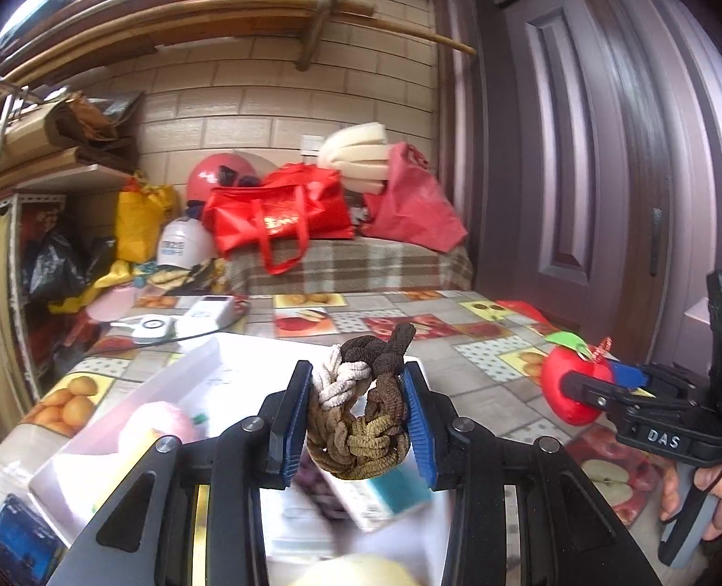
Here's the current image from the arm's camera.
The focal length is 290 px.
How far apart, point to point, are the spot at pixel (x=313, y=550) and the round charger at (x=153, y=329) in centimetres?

Approx. 41.4cm.

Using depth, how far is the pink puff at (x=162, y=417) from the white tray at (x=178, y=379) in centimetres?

Approx. 9.7cm.

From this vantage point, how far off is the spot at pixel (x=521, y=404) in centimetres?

Approx. 29.8cm.

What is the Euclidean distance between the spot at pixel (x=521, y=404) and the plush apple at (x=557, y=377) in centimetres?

Approx. 15.3cm.

